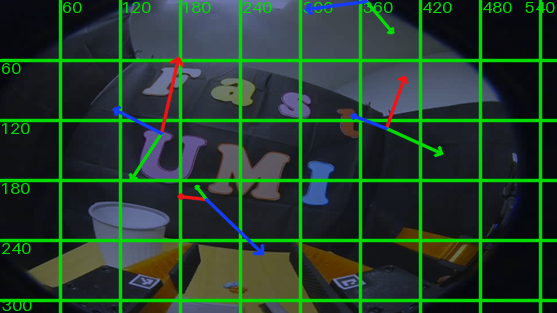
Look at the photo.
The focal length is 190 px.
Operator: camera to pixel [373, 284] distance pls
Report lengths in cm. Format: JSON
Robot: {"estimate_cm": 5.5}
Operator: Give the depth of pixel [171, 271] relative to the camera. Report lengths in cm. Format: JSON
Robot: {"estimate_cm": 6.8}
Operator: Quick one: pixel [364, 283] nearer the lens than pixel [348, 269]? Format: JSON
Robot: {"estimate": true}
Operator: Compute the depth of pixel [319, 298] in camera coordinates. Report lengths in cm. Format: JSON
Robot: {"estimate_cm": 6.6}
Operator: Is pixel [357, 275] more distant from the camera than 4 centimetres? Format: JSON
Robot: {"estimate": true}
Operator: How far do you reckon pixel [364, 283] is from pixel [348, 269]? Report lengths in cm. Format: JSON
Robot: {"estimate_cm": 2.5}
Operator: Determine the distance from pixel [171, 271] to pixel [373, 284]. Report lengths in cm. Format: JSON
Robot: {"estimate_cm": 10.5}
